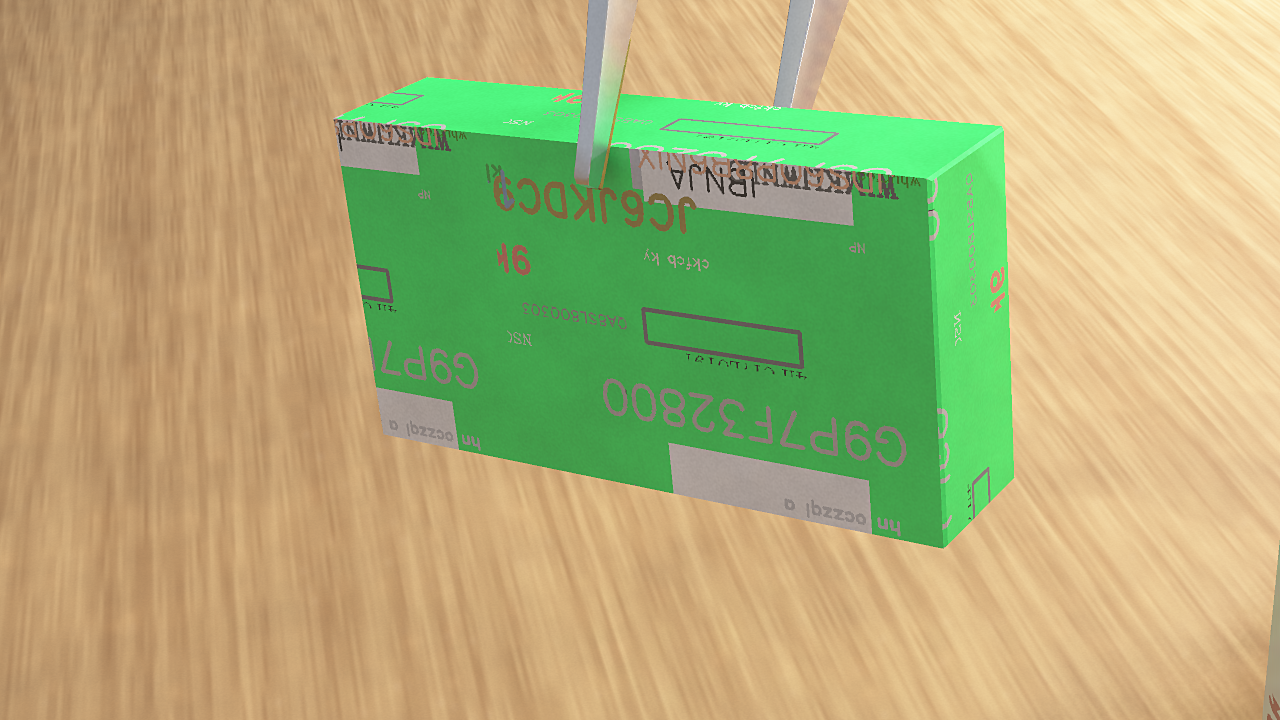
The actual distance between the spot at pixel 1014,274 and the box seen at 693,298 is close to 49.6 cm.
The box seen at 693,298 lies at roughly 50.0 cm from the camera.
The distance separating the spot at pixel 550,340 and the spot at pixel 72,191 is roughly 66.2 cm.
